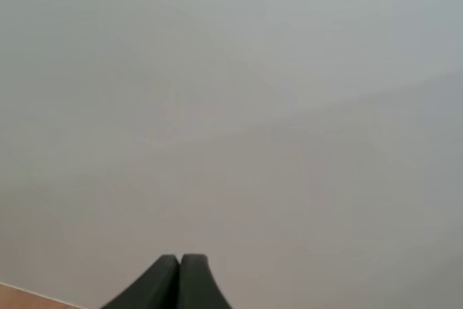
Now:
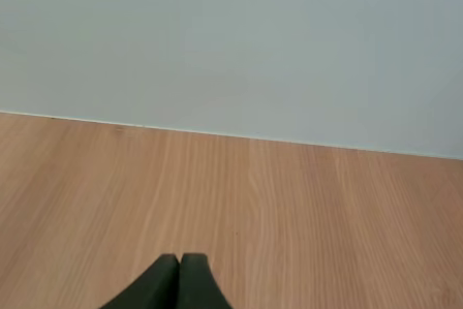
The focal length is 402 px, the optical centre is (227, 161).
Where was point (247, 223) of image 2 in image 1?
out of view
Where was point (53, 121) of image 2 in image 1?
[18, 292]
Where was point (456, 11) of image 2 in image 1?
[301, 294]
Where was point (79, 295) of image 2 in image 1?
out of view
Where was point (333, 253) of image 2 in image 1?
out of view
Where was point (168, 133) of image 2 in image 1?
out of view
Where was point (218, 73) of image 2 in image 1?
hidden
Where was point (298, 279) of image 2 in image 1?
out of view
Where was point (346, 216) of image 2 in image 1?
out of view
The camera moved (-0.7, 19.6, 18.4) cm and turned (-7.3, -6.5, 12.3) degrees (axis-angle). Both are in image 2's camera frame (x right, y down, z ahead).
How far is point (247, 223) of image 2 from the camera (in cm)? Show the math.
Match in image 1: out of view, so can't triangulate
Estimated depth ≈ 31.4 cm
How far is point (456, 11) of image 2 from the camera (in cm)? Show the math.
Match in image 1: (301, 294)
Lens distortion: small
Without the rotation = (301, 294) rotated by (7.3, 6.5, -12.3) degrees = (368, 219)
Parallax in y = 219 - 11 = 208 px
Pixels from centre = 219 - 161 = 58 px
Depth = (focal length · move down - pixels from centre · move ahead) / parallax = (402 · 19.6 - 58 · 18.4) / 208 = (7879.2 - 1067.2) / 208 = 6812 / 208 = 32.8 cm
